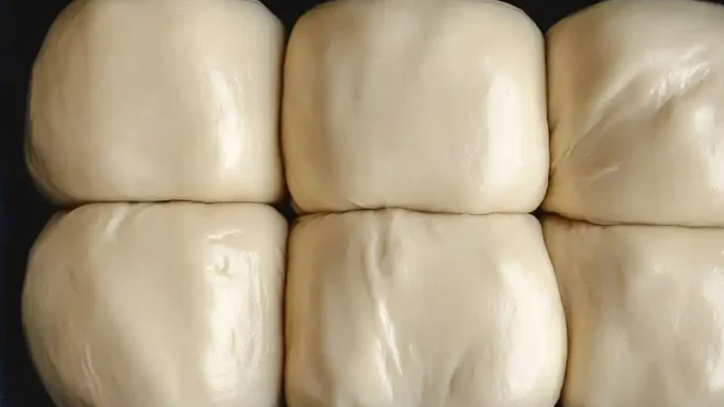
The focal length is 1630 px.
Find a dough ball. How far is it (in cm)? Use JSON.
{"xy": [423, 327], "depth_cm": 40.6}
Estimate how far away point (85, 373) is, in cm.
40.9
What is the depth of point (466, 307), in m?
0.405
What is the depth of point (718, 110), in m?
0.409
